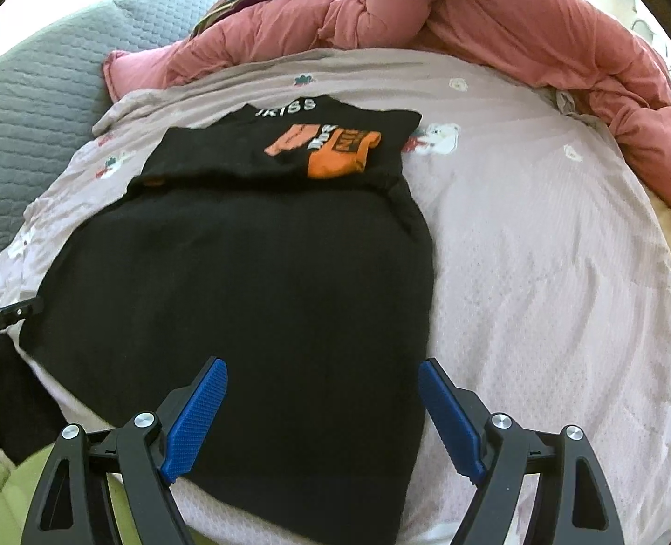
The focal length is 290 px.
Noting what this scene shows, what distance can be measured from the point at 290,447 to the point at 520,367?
0.137m

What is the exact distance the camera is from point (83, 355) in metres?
0.168

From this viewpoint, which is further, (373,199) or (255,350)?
(373,199)

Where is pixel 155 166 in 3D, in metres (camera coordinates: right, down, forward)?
(-0.238, -0.145, 0.309)

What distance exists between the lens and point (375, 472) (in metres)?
0.113

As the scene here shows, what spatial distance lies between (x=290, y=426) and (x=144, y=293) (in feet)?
0.528

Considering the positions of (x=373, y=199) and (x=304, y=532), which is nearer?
(x=304, y=532)

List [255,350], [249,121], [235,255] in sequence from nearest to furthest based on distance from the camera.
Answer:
[255,350]
[235,255]
[249,121]

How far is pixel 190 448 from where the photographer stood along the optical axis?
0.067 m

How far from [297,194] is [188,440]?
222mm

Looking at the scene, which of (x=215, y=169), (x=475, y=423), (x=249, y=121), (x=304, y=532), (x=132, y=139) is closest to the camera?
(x=475, y=423)

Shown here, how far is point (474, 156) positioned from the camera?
27.5 cm

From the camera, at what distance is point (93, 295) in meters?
0.204

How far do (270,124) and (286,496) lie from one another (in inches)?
16.21

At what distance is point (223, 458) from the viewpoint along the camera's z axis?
0.123 m

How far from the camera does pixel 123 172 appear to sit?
0.394m

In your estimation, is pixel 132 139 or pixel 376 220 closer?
pixel 376 220

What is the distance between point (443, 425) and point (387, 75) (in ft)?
1.833

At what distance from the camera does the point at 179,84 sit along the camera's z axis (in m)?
0.558

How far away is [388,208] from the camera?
0.749ft

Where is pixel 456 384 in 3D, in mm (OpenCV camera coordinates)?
(68, 61, 139)

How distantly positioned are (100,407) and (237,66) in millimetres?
703

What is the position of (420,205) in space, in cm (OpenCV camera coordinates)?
(7.4, -5.9, 23.9)
